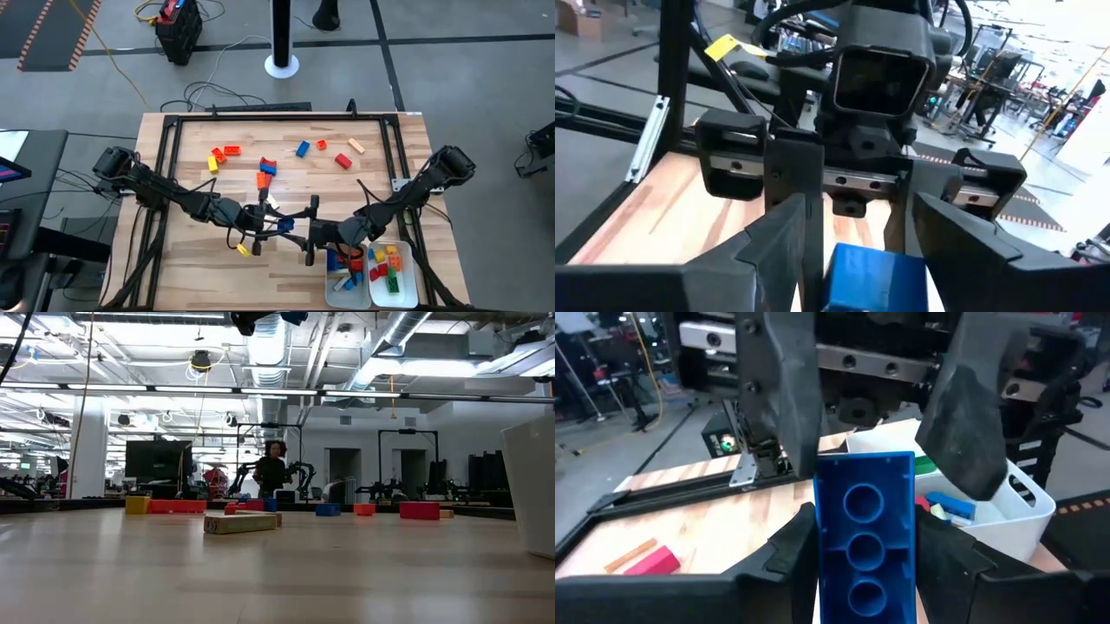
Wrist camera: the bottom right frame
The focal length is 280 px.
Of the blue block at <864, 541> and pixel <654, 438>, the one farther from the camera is pixel <654, 438>.
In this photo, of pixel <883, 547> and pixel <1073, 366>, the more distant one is pixel <1073, 366>.
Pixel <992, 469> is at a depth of seven centimetres.
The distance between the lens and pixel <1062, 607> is four centimetres.
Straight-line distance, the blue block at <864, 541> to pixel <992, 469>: four centimetres.
